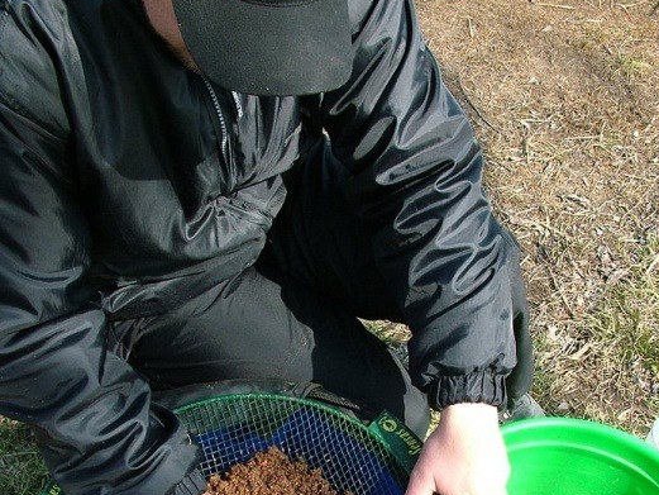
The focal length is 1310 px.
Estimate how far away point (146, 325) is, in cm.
136.5
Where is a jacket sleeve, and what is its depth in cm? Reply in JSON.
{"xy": [421, 190], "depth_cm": 127.9}
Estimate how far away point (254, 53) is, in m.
0.99
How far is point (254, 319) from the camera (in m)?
1.39
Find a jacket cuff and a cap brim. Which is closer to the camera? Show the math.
Jacket cuff: pixel (467, 390), depth ~ 125.0 cm
Cap brim: pixel (263, 37), depth ~ 98.9 cm
Comparison: 98.9 < 125.0
Closer: cap brim
